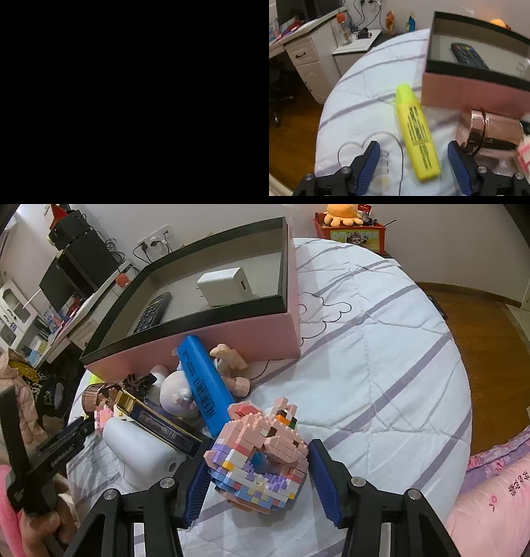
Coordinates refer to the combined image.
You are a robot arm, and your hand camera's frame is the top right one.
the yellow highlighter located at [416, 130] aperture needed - 25 mm.
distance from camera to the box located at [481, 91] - 124 mm.
